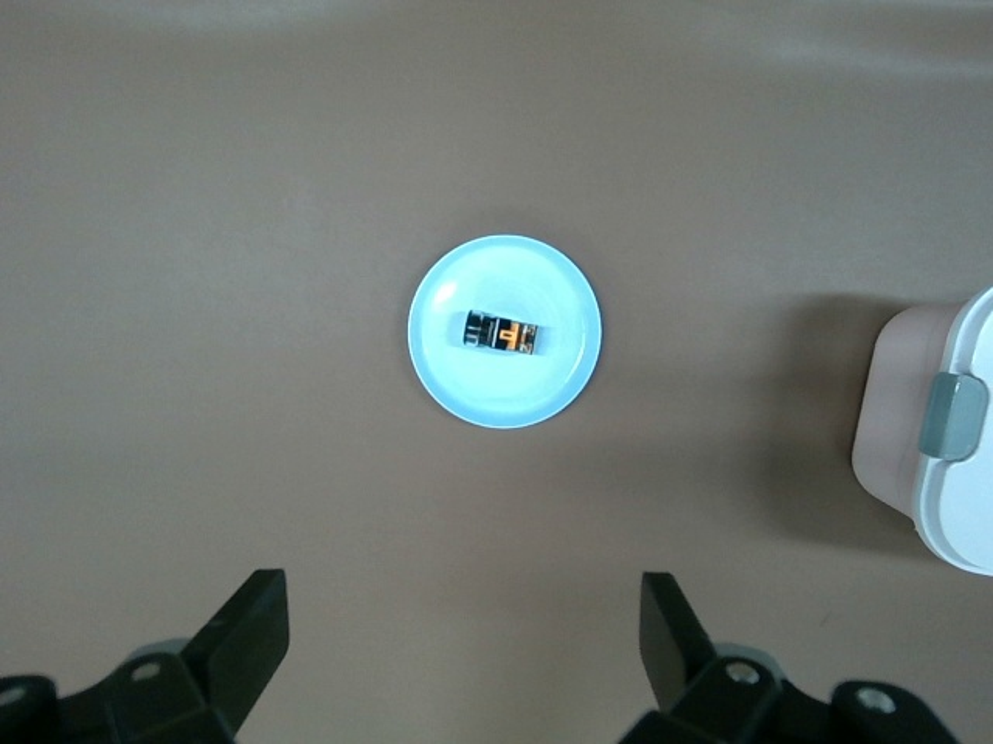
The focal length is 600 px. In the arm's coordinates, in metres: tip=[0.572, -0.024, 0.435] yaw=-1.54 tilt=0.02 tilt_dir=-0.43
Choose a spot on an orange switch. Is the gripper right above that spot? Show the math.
Orange switch: pixel (505, 332)
Going straight down, the gripper lands at: (487, 412)
Gap right in the picture ≈ 0.018 m
Gap up in the picture ≈ 0.078 m
Picture right, in the arm's axes = (cos(yaw), sin(yaw)) = (cos(-1.54), sin(-1.54)) = (0.031, -1.000)
Picture up, in the arm's axes = (-sin(yaw), cos(yaw)) = (1.000, 0.031)
Move = gap right × picture right + gap up × picture up = 0.018 × (0.031, -1.000) + 0.078 × (1.000, 0.031) = (0.079, -0.016) m
New position = tip + move = (0.572, -0.024) + (0.079, -0.016) = (0.651, -0.040) m
Length of the move = √(0.079² + (-0.016)²) = 0.081 m
Lined up (within 0.02 m)? 0.081 ≥ 0.02, so no
